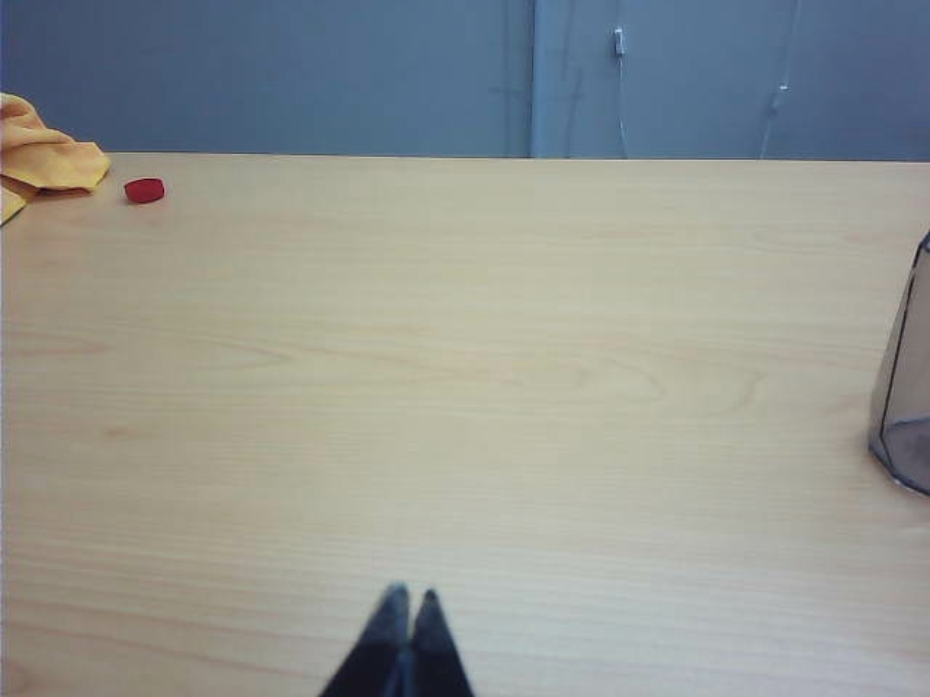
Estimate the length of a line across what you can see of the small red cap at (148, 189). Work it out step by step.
Real size ≈ 3.5 cm
Edge pixels: (125, 194), (164, 187)
Size in the image = sqrt((164 - 125)^2 + (194 - 187)^2) = 40 px
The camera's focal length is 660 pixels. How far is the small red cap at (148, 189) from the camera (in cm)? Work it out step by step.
Depth = focal length * real size / size in the image = 660 * 3.5 / 40 = 57.8 cm
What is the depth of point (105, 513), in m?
0.296
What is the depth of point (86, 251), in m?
0.526
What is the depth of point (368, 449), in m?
0.326
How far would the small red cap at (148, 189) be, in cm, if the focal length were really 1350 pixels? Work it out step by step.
Depth = focal length * real size / size in the image = 1350 * 3.5 / 40 = 118.1 cm
